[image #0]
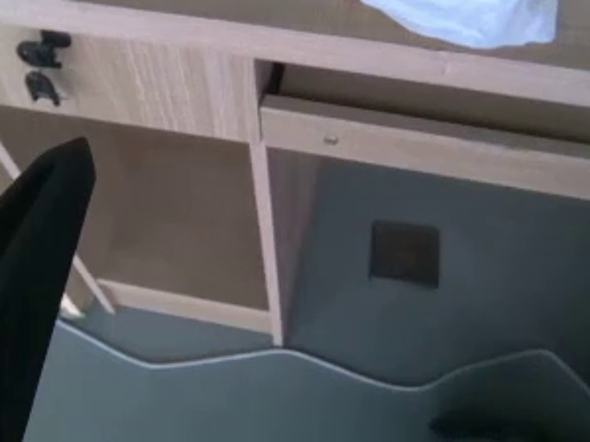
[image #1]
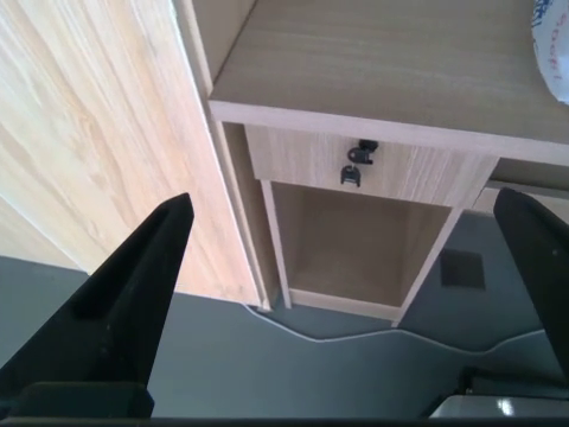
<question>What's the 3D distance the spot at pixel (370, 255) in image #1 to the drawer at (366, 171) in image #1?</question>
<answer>20 inches</answer>
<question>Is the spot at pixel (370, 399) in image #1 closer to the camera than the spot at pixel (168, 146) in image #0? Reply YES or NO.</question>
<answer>YES</answer>
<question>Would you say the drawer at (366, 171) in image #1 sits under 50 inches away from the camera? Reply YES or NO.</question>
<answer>YES</answer>
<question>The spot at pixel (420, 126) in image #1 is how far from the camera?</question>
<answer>16 inches</answer>
